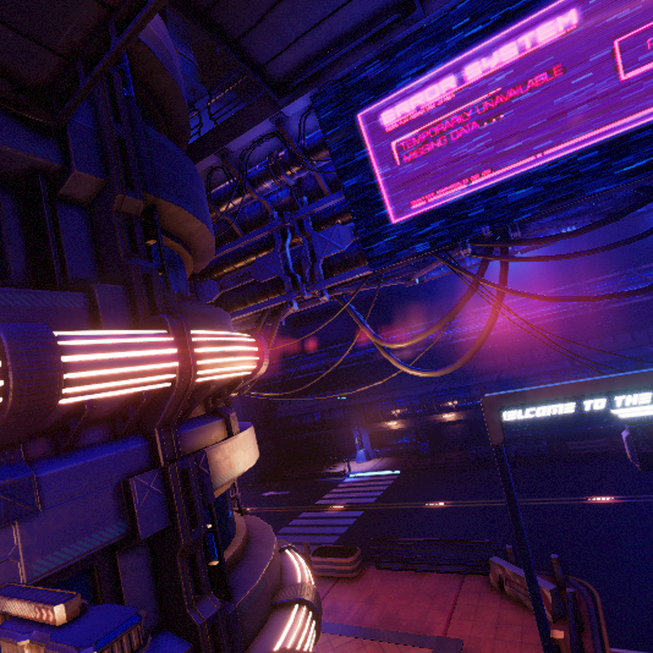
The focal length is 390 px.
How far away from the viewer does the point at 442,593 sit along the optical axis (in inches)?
524

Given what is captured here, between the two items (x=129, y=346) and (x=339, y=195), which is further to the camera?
(x=339, y=195)

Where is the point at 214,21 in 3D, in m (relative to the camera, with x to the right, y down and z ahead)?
(-2.21, -6.04, 8.05)

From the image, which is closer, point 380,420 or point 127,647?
point 127,647

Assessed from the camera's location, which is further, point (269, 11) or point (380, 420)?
point (380, 420)

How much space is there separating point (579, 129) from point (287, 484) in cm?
3180

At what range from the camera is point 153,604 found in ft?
16.7

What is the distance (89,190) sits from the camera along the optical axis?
218 inches

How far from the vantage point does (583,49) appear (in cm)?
723

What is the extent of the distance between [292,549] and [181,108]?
10.1m

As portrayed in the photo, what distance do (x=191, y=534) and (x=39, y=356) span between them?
2.95 m

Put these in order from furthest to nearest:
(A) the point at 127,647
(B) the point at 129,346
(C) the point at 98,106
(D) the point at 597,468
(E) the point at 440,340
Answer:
1. (E) the point at 440,340
2. (D) the point at 597,468
3. (C) the point at 98,106
4. (B) the point at 129,346
5. (A) the point at 127,647

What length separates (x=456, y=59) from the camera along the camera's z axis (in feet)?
26.4

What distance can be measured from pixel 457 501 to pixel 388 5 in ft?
71.6

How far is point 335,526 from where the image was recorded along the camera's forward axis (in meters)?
21.8

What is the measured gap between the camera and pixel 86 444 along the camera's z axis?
4674 mm

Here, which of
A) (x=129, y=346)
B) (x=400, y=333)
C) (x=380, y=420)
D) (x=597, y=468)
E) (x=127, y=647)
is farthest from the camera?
(x=380, y=420)

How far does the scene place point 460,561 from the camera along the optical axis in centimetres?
1536

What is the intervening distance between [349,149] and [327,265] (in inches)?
125

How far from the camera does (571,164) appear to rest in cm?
779

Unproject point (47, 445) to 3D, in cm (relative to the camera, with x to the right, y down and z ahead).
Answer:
(-308, 132, 433)

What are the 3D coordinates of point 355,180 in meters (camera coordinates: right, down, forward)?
(0.71, -3.52, 9.61)

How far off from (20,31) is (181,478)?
17.5 ft
